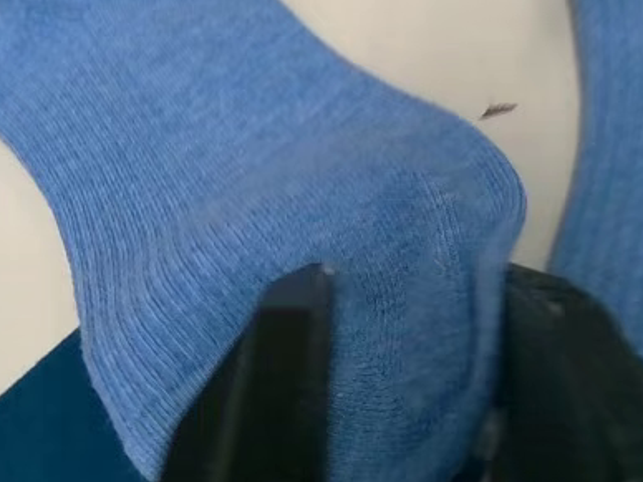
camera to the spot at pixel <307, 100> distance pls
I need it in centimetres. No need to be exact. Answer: Looks like 14 centimetres.
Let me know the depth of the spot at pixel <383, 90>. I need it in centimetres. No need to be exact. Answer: The camera is 13 centimetres from the spot at pixel <383, 90>.
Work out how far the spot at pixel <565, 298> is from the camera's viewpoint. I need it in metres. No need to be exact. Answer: That's 0.08 metres.
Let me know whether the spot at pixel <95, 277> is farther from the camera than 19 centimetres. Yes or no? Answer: no
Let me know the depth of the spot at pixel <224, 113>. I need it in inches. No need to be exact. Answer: The spot at pixel <224, 113> sits about 6 inches away.
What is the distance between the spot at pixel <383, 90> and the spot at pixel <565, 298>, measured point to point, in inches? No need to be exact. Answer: That's roughly 3 inches.
